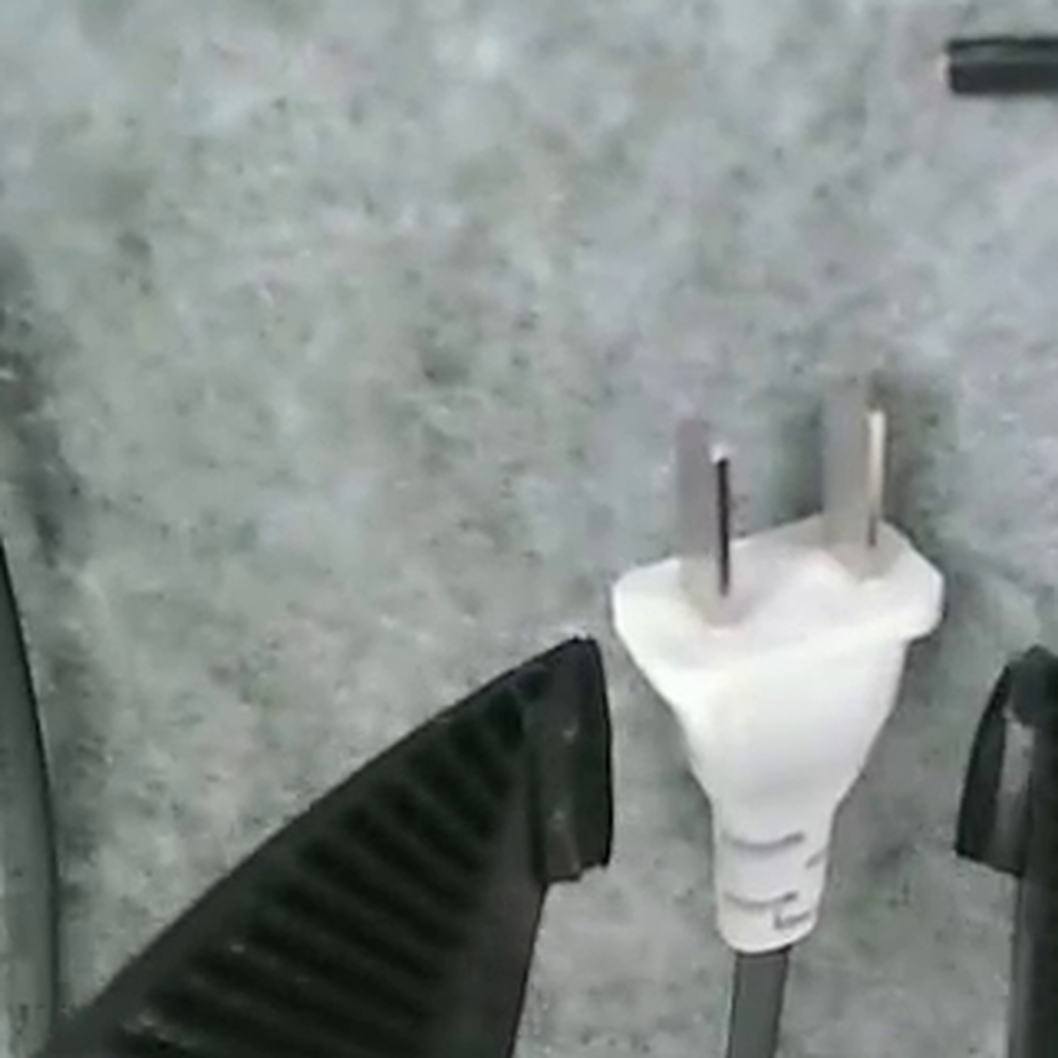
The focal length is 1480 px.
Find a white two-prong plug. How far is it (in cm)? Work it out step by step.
Location: (776, 634)
Edges: (674, 707), (939, 615)
Size in the image = √((939 − 674)² + (707 − 615)²) = 281 px
Real size ≈ 2.2 cm
Depth = focal length × real size / size in the image = 1480 × 2.2 / 281 = 11.6 cm
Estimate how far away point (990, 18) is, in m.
0.103
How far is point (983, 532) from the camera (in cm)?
12.1
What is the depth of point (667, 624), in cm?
11.3
